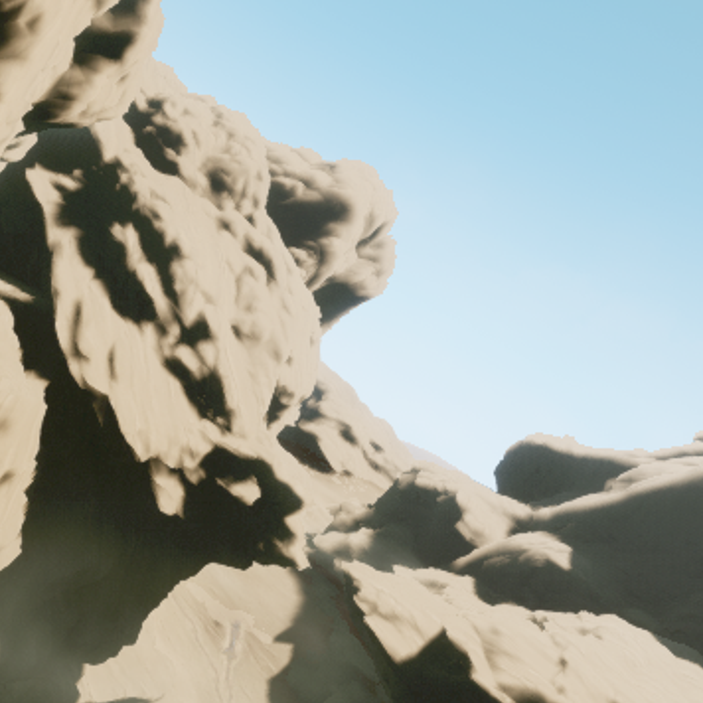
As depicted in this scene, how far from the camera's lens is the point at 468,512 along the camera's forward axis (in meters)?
79.4

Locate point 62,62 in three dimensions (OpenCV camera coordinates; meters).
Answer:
(-12.95, -12.90, 26.68)

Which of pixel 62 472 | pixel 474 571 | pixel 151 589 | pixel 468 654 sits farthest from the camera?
pixel 474 571

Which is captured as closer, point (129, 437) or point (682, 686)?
point (129, 437)

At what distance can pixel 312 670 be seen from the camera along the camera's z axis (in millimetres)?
61889

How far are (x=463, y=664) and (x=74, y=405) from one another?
30197 millimetres

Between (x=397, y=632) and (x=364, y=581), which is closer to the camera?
(x=397, y=632)

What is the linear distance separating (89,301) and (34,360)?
498 centimetres

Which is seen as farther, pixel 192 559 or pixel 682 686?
pixel 682 686

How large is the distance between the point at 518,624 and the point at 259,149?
149 ft

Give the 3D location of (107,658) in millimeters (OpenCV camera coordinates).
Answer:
(-16061, 20110, 39171)

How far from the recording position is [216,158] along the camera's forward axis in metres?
52.4

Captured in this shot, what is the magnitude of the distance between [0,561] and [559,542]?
60.8 meters

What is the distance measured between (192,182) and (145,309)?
14.7m

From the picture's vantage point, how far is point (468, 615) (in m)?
47.3

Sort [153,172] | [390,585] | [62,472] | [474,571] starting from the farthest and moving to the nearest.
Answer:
[474,571], [390,585], [153,172], [62,472]

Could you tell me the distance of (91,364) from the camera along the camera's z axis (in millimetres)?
34544

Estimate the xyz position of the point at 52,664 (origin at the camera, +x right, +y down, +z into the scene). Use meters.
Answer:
(-18.91, 19.74, 37.19)

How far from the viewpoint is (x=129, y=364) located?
36.5 meters

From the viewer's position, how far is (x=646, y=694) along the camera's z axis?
46.6 metres

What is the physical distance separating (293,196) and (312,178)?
363cm

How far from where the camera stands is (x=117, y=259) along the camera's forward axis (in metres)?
40.4

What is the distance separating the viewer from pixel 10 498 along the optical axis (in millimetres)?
28399
